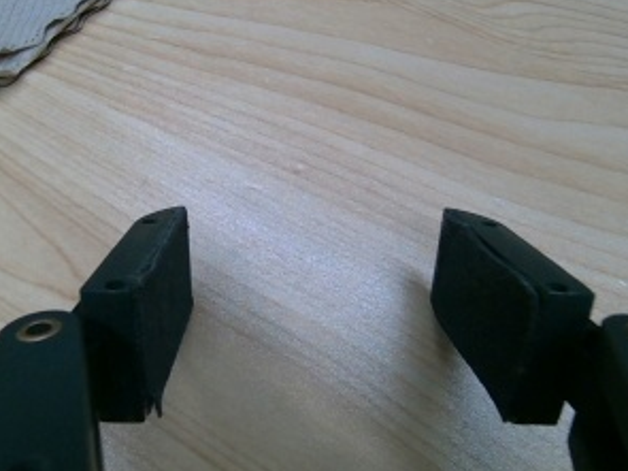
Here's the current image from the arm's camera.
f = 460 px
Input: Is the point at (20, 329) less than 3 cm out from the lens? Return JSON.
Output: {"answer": false}
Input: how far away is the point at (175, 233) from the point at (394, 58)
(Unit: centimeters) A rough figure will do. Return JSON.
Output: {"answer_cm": 10}
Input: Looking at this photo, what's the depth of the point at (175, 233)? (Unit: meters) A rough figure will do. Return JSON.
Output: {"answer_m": 0.08}
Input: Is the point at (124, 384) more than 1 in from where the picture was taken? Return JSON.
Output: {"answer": true}
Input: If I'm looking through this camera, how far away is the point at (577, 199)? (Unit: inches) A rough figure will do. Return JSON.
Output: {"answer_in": 5}
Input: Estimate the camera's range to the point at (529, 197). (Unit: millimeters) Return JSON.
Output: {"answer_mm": 126}
